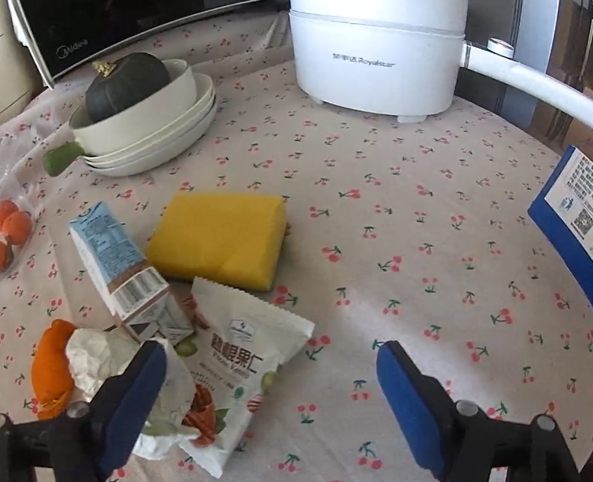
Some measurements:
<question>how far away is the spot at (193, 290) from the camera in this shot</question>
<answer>18.3cm</answer>
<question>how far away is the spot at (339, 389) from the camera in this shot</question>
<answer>16.3cm</answer>
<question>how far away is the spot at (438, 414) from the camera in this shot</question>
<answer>6.8cm</answer>
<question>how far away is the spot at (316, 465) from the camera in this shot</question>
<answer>13.5cm</answer>
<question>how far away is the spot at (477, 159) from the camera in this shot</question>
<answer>29.2cm</answer>
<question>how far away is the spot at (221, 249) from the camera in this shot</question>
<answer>19.0cm</answer>
